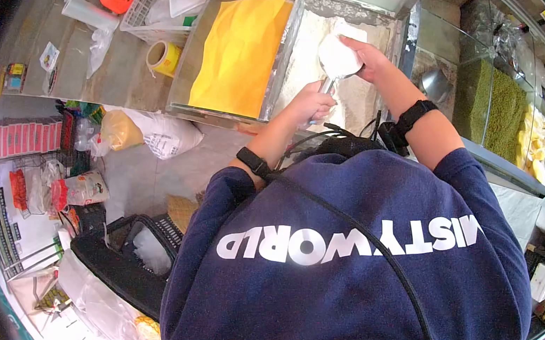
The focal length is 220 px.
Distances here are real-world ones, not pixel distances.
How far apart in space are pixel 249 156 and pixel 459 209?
30.3cm

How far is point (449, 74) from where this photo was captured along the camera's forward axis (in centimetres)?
54.0

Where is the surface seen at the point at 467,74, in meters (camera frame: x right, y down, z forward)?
(0.689, -0.362, 0.480)

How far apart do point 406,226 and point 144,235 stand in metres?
1.524

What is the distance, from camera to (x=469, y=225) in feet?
0.437

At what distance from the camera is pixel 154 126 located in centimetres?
122.7

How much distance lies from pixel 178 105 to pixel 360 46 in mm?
500

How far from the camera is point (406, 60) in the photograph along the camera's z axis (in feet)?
1.332

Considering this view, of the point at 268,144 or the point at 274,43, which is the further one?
the point at 274,43

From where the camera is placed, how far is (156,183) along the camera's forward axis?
1.552 m

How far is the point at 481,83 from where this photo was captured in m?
0.401

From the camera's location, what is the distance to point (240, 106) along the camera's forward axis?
59.9 centimetres

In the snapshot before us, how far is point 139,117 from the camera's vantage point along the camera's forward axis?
1208 mm

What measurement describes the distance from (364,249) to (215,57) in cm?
69.9

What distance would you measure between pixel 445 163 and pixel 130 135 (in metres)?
1.617

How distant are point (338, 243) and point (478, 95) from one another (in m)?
0.713

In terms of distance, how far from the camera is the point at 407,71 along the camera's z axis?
413 millimetres

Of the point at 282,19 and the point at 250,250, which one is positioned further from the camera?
the point at 282,19

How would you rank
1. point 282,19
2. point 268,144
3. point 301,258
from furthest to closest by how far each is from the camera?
point 282,19, point 268,144, point 301,258

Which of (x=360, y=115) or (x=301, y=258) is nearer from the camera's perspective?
(x=301, y=258)

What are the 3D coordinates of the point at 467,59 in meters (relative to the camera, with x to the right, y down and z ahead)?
(0.700, -0.428, 0.472)

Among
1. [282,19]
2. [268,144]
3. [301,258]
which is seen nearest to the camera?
[301,258]

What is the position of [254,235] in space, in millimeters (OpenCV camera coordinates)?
(-17, 57, 184)
